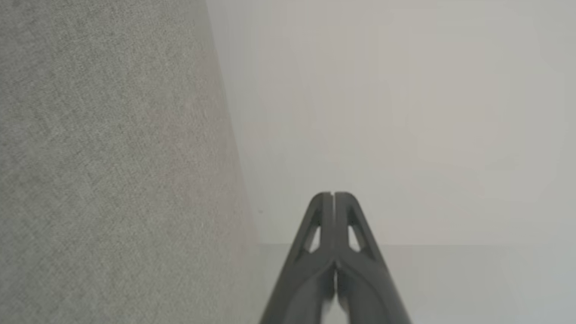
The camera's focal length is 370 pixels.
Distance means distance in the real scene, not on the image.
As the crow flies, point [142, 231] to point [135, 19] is 134 millimeters.
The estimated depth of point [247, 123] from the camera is 700 millimeters.
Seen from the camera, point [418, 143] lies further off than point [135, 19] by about 408 millimeters.
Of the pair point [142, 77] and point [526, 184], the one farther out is point [526, 184].
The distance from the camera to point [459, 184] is 686 millimeters.
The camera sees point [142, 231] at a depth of 244 millimeters.
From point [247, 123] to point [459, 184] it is 426 millimeters.
